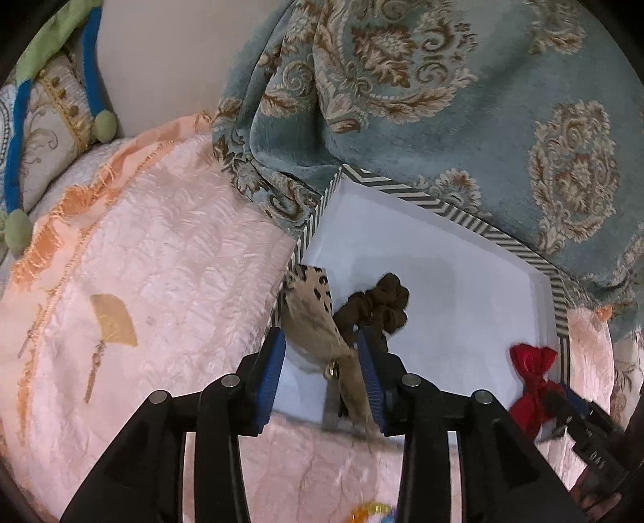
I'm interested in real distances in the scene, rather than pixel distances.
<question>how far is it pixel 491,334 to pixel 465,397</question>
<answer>7.3 in</answer>
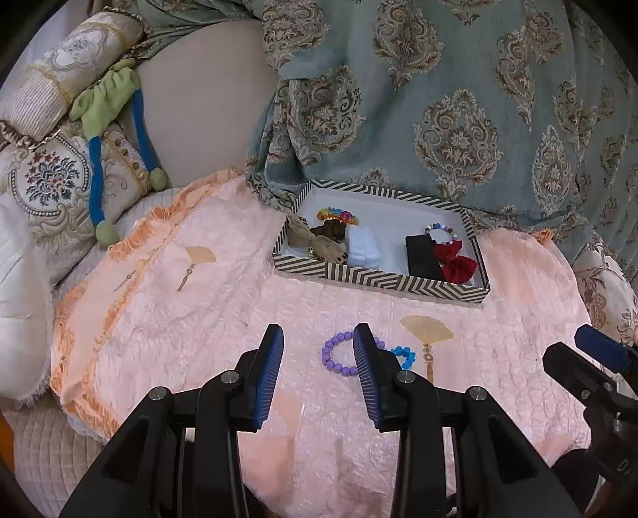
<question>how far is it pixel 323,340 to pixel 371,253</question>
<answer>5.6 in</answer>
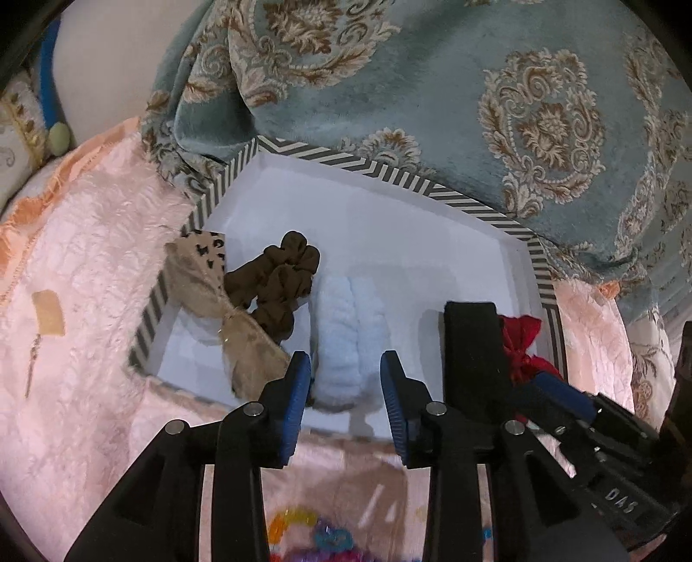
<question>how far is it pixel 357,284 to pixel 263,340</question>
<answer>2.7 in</answer>
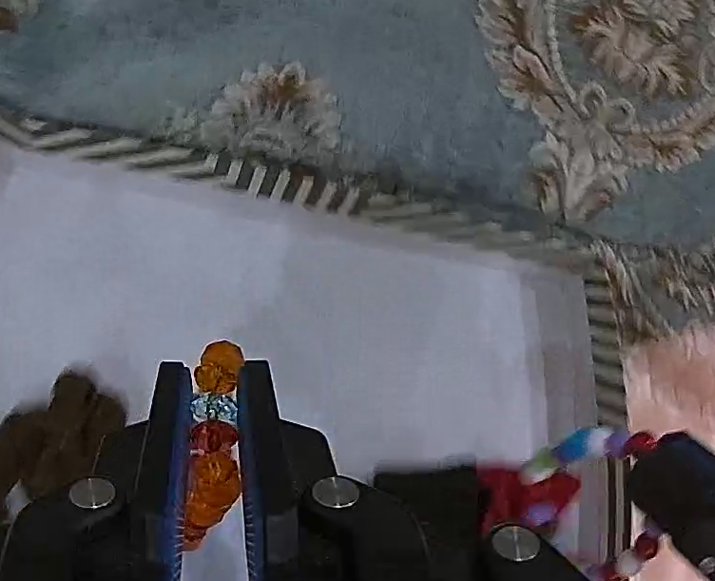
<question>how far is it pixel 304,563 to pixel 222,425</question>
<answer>2.1 in</answer>
